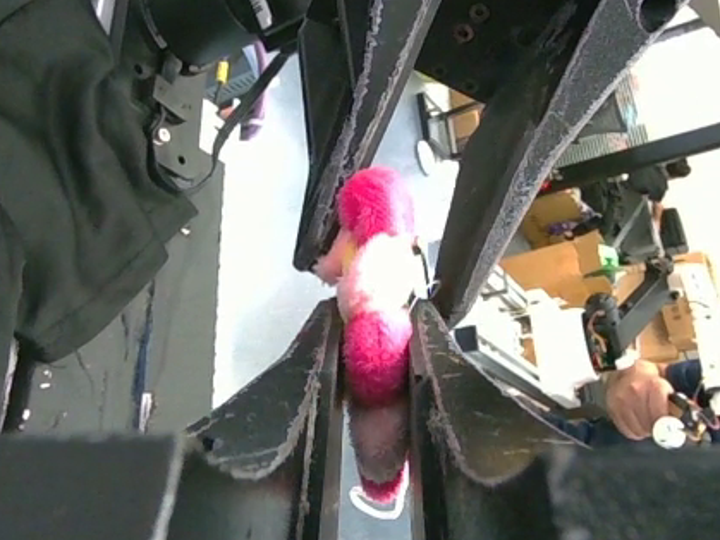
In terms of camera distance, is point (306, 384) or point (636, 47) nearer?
point (306, 384)

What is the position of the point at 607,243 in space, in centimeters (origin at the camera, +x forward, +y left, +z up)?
(360.3, -134.4, 14.5)

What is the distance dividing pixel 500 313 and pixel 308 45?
73.7cm

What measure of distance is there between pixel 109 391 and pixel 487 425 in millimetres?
287

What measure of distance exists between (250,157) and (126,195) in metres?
0.149

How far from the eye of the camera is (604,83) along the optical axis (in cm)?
13.9

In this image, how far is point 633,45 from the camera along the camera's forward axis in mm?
137

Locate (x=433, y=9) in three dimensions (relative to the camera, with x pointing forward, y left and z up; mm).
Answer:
(134, -15, 53)

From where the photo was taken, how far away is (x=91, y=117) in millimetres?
330

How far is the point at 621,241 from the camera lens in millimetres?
4071

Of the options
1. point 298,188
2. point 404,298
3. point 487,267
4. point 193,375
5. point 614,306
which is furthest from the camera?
point 614,306

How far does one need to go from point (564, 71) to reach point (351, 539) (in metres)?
0.412

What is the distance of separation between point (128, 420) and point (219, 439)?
0.285 m

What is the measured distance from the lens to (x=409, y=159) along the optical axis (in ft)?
2.486

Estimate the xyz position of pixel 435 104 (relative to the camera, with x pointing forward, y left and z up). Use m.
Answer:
(0.862, -0.099, 0.216)

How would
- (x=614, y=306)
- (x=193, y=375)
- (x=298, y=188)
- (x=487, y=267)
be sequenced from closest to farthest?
1. (x=487, y=267)
2. (x=193, y=375)
3. (x=298, y=188)
4. (x=614, y=306)

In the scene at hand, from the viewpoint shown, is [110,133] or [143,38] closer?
[110,133]

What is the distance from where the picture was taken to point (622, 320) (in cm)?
97.2

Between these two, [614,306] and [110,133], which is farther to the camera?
[614,306]

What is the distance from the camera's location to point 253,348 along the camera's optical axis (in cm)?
43.6

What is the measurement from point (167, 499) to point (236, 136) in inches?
17.61

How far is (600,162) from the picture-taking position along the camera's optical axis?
4.000m

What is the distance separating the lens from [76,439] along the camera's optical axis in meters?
0.035
